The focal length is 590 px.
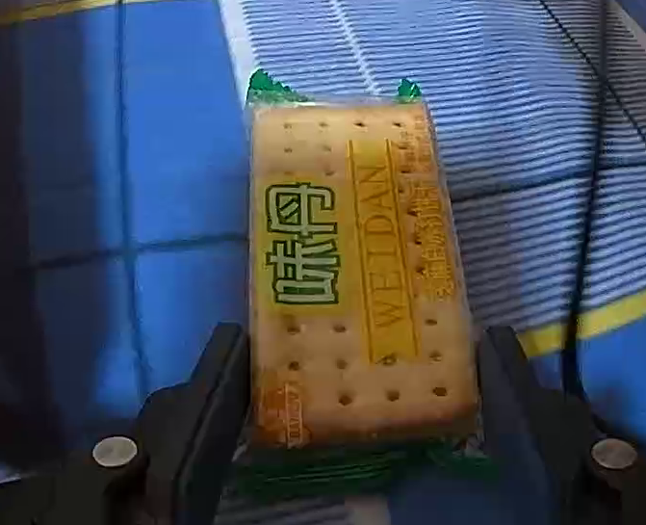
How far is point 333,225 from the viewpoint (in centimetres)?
13.0

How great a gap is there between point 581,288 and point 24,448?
0.147 meters

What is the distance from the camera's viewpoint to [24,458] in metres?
0.117

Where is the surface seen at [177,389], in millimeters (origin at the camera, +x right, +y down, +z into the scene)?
(-24, 21, 95)

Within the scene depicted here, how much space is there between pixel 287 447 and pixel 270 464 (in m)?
0.013

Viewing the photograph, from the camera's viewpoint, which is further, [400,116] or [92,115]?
[92,115]

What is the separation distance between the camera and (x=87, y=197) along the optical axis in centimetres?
15.3

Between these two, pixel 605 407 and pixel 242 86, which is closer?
pixel 605 407

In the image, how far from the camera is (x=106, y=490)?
0.073 meters

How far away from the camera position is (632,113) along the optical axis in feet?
0.636

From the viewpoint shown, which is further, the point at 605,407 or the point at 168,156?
the point at 168,156

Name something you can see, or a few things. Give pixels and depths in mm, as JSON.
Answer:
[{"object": "blue plaid cloth", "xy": [145, 88], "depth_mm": 175}, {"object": "cracker pack", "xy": [354, 271], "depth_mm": 125}]

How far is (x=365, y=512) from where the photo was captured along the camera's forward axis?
0.396 feet

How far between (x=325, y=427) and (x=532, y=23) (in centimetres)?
18.6

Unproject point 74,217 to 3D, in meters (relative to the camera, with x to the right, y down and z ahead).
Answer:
(-0.067, -0.010, 0.149)

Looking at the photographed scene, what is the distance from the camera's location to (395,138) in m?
0.142

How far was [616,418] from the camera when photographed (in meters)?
0.135

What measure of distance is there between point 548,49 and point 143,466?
20.4 cm
